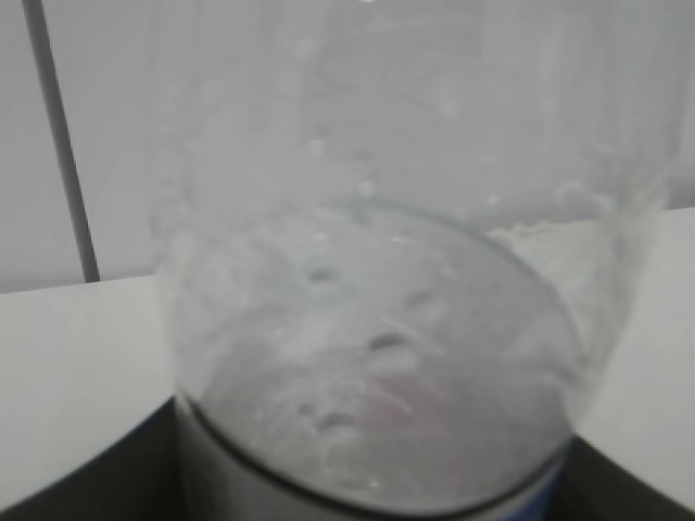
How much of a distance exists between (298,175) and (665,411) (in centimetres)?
23.4

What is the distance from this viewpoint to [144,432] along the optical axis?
0.280ft

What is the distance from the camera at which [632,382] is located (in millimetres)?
271

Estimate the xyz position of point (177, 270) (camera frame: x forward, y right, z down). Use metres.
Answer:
(0.310, -0.098, 0.016)

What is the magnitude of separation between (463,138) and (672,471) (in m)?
0.22

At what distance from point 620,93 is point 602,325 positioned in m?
0.18

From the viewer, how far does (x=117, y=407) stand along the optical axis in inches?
9.36

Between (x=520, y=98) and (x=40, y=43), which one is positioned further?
(x=520, y=98)

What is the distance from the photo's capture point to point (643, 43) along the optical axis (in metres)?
0.37

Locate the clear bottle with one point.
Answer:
(381, 327)

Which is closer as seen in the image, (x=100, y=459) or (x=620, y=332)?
(x=100, y=459)

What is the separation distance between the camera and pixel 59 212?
0.991ft

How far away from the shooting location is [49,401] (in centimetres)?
23.9

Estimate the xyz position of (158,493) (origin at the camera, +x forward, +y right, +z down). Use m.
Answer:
(0.072, -0.025, 0.034)

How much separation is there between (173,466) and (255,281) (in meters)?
0.22

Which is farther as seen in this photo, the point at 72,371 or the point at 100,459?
the point at 72,371

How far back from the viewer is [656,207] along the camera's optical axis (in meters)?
0.44

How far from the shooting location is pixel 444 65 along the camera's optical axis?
332mm
